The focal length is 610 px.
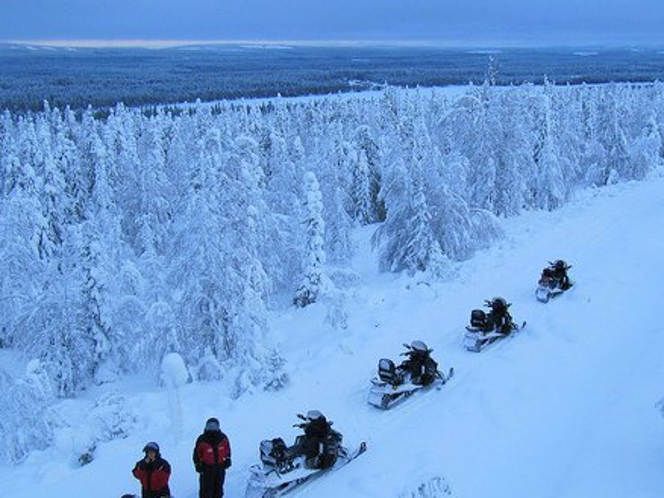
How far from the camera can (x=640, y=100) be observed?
2398 inches

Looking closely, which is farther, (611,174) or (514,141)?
(611,174)

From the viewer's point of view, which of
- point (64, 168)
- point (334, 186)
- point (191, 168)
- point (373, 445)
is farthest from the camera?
point (64, 168)

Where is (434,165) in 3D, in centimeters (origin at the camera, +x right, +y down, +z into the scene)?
(427, -346, 2509)

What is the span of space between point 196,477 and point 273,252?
52.7 feet

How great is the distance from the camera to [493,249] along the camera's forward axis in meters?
23.7

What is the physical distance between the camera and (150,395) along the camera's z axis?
521 inches

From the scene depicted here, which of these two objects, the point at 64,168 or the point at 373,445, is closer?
the point at 373,445

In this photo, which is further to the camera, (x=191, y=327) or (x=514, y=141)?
(x=514, y=141)

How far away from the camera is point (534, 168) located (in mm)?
38780

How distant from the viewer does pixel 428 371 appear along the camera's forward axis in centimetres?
1216

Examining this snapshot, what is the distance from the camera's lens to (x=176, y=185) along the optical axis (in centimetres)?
4090

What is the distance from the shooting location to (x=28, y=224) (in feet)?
87.8

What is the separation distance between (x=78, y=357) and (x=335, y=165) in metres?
24.1

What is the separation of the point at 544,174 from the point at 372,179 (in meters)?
13.9

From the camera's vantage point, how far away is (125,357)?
59.5 ft

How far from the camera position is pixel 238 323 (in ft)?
51.0

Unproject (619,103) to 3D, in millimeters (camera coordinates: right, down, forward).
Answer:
(25857, -13122, 53149)

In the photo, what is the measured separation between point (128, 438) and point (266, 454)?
297 cm

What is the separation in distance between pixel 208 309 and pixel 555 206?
2975 centimetres

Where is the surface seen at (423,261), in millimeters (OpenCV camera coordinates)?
(3638, 478, 23769)

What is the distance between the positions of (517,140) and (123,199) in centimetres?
2569

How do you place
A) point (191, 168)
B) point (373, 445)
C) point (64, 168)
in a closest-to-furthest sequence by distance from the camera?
point (373, 445) → point (191, 168) → point (64, 168)
